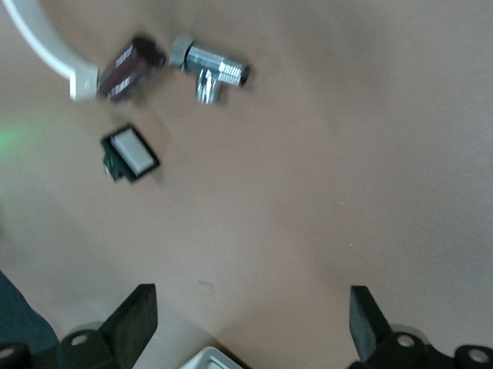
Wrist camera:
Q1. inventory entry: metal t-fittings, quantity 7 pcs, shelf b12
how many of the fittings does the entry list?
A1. 7 pcs

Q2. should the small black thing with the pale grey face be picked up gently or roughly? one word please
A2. gently

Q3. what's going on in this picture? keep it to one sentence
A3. a black two-fingered gripper is open over a pale surface with a shiny metal t-shaped fitting, a dark brown piece with white lettering, a curved white piece and a small black thing with a grey face near the top left.

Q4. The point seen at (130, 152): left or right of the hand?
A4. Left, no doubt.

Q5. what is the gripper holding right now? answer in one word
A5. nothing

